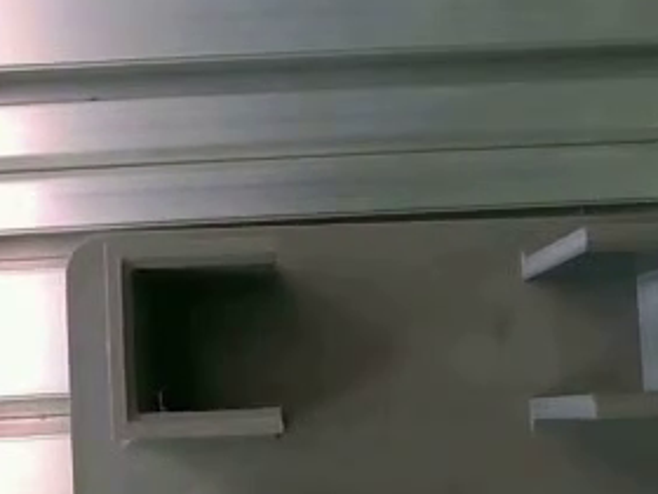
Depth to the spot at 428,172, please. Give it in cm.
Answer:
Roughly 23.4 cm from the viewpoint.
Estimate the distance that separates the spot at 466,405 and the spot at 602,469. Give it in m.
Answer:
About 0.036 m.
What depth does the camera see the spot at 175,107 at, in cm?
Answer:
It's roughly 23.1 cm from the lens.
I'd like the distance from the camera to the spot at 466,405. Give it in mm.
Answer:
Somewhere near 219 mm.
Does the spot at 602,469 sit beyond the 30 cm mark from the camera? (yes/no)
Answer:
No
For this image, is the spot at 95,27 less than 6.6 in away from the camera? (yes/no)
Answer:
No
